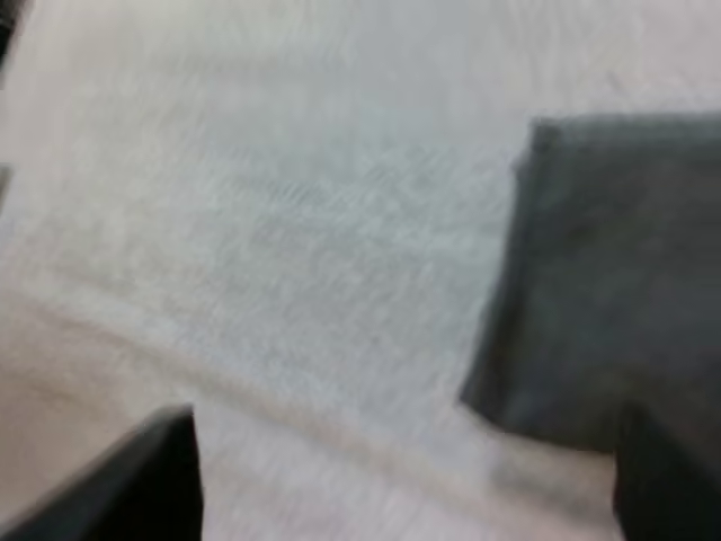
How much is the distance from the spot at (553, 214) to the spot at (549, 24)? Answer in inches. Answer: Just about 4.1 inches.
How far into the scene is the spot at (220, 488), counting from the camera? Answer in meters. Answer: It's roughly 0.391 meters from the lens.
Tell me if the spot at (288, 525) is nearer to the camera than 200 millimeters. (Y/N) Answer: N
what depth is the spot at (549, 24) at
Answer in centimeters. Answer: Close to 35.3 centimeters.
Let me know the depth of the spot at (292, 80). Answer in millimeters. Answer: I'd say 430 millimeters.
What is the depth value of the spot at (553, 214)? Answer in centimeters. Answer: It's 32.7 centimeters away.
